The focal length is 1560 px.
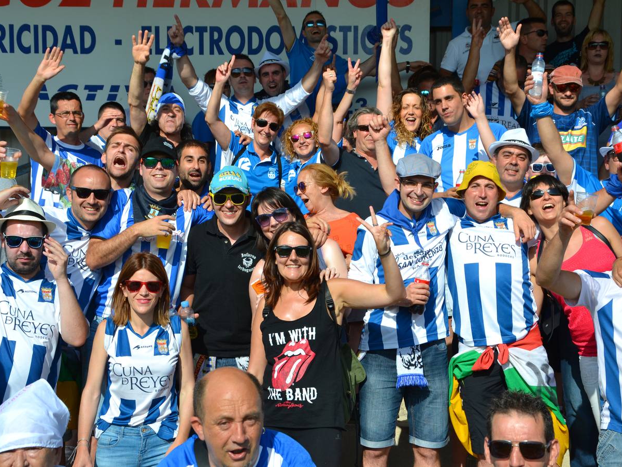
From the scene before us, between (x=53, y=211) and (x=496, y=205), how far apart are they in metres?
2.78

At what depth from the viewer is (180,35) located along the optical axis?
1310 cm

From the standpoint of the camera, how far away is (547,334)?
29.3 feet

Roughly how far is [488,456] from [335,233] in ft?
11.4

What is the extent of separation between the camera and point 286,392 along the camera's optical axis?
7.72m

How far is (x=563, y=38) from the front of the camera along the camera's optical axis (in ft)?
49.0

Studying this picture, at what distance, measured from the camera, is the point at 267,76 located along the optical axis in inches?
553

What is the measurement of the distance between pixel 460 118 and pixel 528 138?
0.79m

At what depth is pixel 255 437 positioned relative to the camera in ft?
20.3

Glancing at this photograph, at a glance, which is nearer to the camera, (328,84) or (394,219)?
(394,219)

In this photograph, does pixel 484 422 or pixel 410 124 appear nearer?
pixel 484 422

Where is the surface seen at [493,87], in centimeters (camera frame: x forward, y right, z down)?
(1417, 166, -132)

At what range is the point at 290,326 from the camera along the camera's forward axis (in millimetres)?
7809

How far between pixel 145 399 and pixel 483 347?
1892mm

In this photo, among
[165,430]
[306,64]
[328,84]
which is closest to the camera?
[165,430]

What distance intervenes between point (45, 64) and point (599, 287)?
5.38m

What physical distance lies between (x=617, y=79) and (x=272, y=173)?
3.00m

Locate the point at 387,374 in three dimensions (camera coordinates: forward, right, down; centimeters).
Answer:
(879, 43, 79)

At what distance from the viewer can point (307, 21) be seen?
14.1 m

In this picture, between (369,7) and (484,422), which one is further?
(369,7)

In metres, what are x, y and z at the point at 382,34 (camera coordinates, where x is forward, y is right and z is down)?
(13.40, 0.61, -1.70)

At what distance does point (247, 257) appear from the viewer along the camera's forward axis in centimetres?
916

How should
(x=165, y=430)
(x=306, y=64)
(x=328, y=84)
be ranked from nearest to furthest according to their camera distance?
1. (x=165, y=430)
2. (x=328, y=84)
3. (x=306, y=64)
